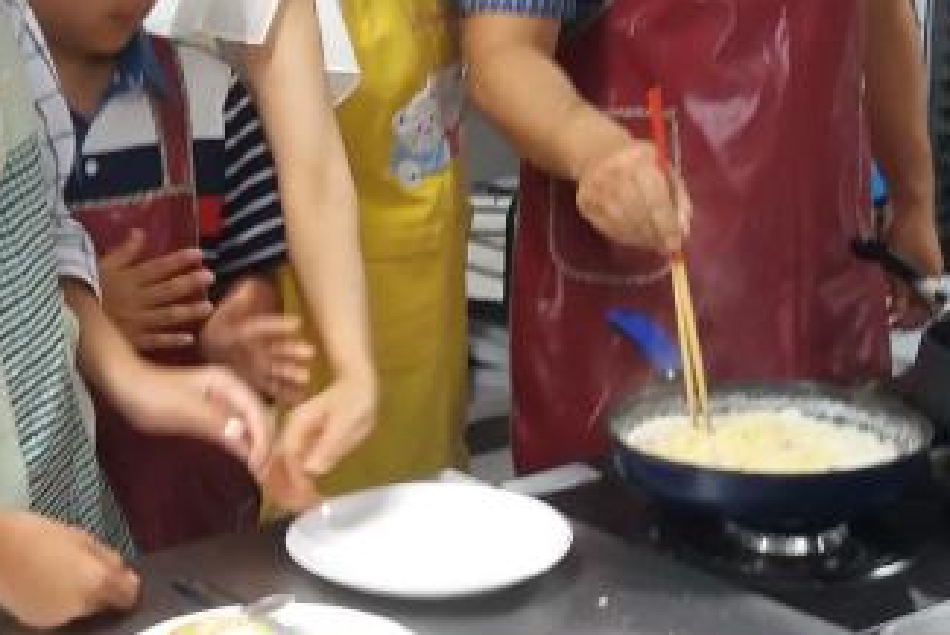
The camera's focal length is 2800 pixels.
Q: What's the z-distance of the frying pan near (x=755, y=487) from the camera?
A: 2.04 m
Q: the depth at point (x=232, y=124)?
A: 2.60 m
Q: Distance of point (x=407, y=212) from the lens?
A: 2.66 m
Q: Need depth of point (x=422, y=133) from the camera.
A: 2.68 m
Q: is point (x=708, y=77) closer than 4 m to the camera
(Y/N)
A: Y
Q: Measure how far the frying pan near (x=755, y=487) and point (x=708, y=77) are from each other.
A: 0.74 m
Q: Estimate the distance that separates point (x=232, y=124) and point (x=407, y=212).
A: 0.19 m
